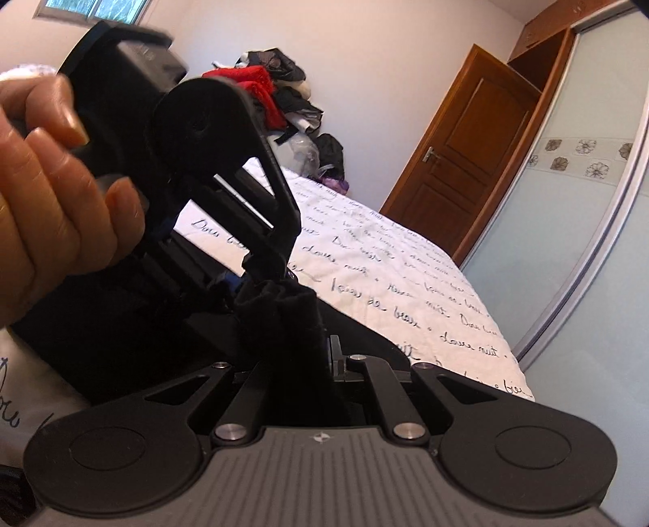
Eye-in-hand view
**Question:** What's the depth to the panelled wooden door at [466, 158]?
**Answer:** About 225.5 centimeters

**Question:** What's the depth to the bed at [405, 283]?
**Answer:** About 44.6 centimeters

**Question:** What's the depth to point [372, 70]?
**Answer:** About 207.4 centimeters

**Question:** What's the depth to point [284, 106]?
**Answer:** About 181.4 centimeters

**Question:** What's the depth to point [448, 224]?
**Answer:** About 249.6 centimeters

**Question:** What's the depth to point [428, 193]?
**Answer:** About 241.4 centimeters

